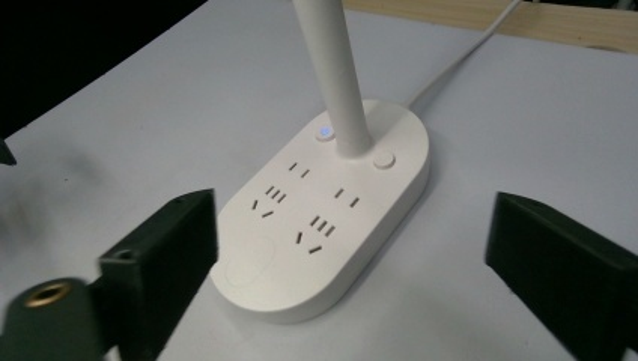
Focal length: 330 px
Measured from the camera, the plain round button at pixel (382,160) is 21.5 cm away.
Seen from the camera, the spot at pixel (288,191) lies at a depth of 22.3 cm.
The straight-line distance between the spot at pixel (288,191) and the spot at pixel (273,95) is 16.0 cm.
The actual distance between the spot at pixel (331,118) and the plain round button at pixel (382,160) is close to 4.4 cm.
